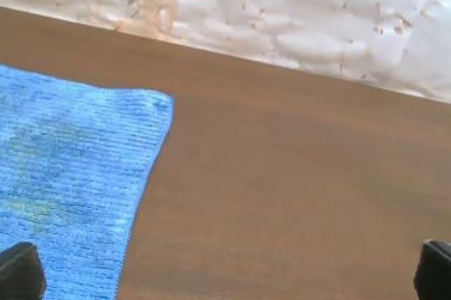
[request] Left of the end effector or right of it, where's the blue cloth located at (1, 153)?
[reply] left
[request] How far ahead of the fingertips, along the gripper's axis, is the blue cloth (inches)? A rough figure will do.
[reply] 8
